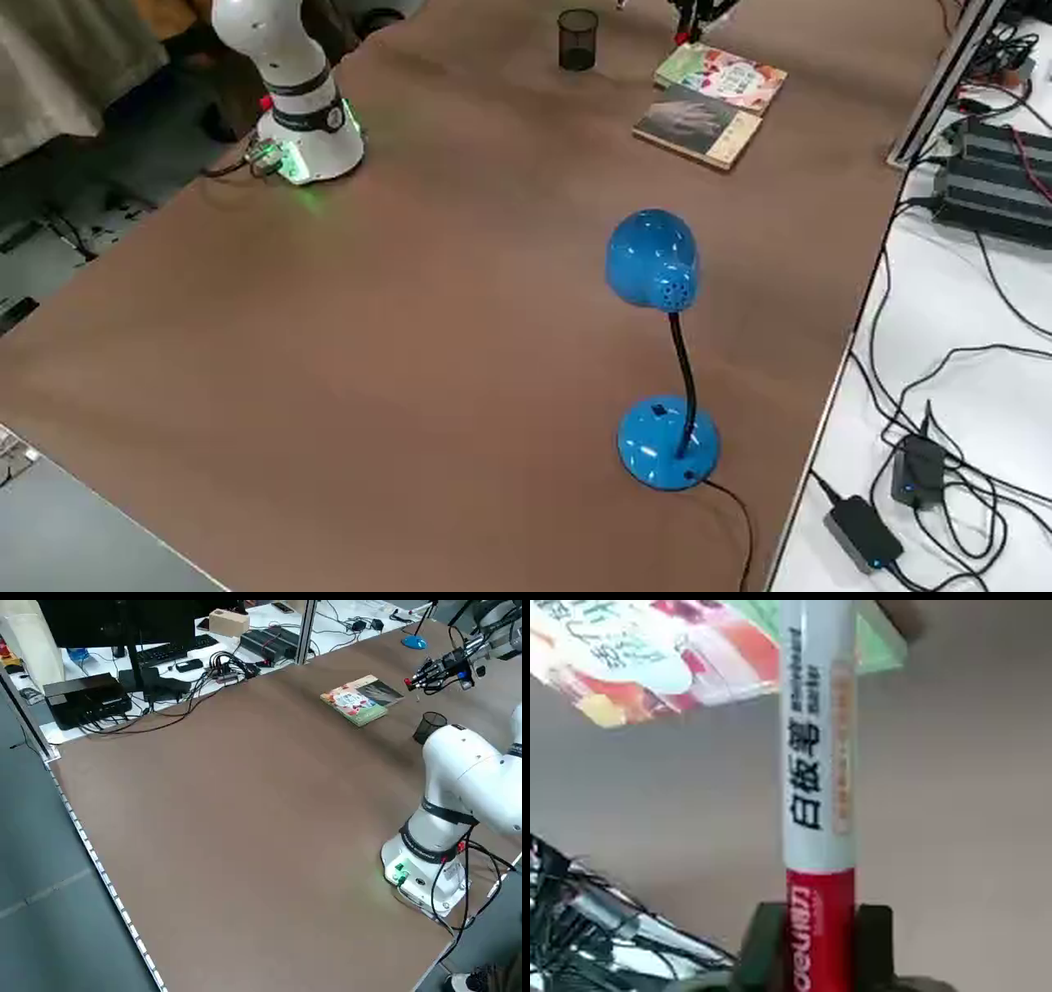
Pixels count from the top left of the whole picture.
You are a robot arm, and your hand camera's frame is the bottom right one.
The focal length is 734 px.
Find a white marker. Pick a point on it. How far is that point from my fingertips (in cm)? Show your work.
Where the fingertips would meet: at (826, 942), depth ≈ 15.6 cm
White marker: at (817, 697), depth ≈ 12.4 cm
Forward = object depth - fingertip depth = 12.4 - 15.6 = -3.2 cm
Right of the fingertips ≈ 0.0 cm
Down from the fingertips ≈ -5.2 cm
Distance = √(forward² + right² + down²) = √((-3.2)² + 0.0² + (-5.2)²) = 6.1 cm
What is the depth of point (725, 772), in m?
0.52
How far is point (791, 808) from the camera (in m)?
0.13
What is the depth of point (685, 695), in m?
0.44
